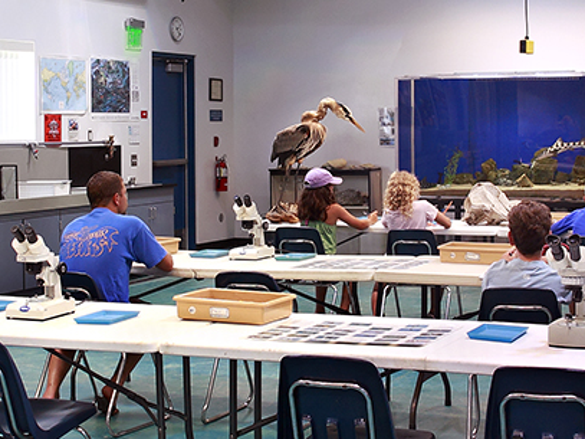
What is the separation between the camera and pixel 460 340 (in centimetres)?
399

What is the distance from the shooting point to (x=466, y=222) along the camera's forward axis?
886 cm

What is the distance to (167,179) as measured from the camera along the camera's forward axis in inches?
500

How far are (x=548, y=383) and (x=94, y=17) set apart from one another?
8654mm

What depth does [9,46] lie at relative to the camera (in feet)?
34.1

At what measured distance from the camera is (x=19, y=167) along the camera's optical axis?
10389 millimetres

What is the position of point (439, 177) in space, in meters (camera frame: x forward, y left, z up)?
(12.28, -1.36, 0.39)

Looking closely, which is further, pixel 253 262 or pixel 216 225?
pixel 216 225

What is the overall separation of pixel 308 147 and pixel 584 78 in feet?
8.37

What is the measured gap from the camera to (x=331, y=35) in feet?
43.1

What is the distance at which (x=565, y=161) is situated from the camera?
11819 millimetres

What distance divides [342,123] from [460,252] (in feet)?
22.5

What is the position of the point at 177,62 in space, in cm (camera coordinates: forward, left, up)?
(1269, 111, 151)

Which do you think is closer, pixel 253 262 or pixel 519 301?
pixel 519 301

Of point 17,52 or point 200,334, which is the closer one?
point 200,334

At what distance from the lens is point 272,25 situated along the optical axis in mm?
13350

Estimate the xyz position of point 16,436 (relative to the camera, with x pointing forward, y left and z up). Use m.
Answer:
(3.86, 0.81, -0.64)

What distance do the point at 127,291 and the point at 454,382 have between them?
1.68m

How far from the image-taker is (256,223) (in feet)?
21.9

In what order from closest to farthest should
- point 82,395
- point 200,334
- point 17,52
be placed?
point 200,334 → point 82,395 → point 17,52

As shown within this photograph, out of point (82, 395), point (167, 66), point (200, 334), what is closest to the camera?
point (200, 334)

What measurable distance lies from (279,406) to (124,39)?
333 inches

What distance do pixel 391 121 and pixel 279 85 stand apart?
128cm
